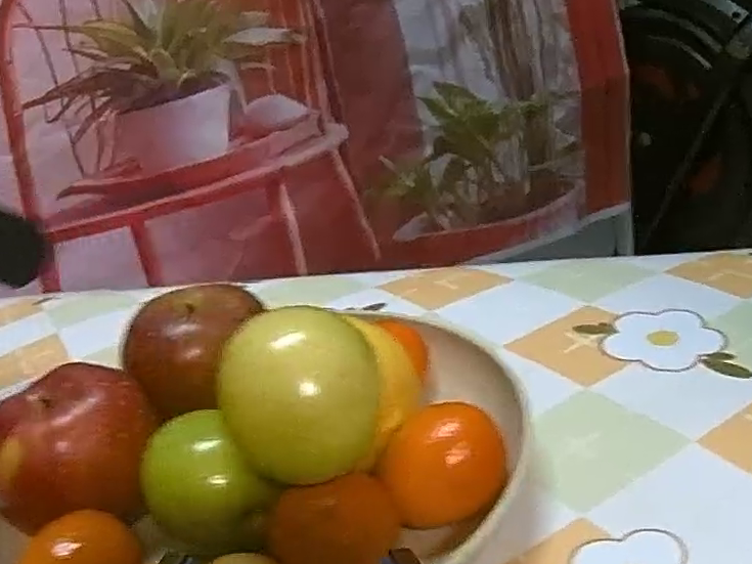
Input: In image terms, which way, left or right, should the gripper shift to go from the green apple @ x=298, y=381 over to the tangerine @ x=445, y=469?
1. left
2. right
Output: 2
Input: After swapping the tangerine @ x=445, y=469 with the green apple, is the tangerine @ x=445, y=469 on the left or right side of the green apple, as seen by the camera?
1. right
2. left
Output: 2
